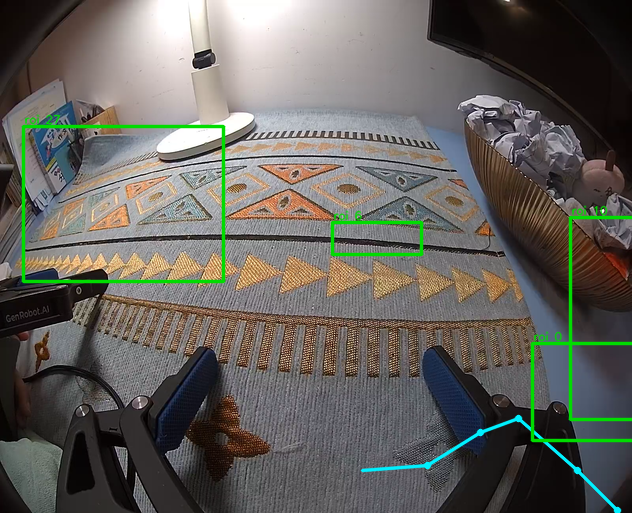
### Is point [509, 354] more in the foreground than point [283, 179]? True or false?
True

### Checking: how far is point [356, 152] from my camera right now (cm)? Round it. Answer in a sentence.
Looking through the camera, point [356, 152] is about 24 cm away.

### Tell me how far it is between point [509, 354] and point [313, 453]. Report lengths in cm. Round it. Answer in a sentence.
Measured in 3D, the distance from point [509, 354] to point [313, 453] is 12 cm.

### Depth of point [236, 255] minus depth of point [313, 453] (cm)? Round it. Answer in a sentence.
Point [236, 255] is farther from the camera than point [313, 453] by 7 cm.

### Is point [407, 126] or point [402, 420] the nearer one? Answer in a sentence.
Comparing point [407, 126] with point [402, 420], the nearer to the camera is point [402, 420].

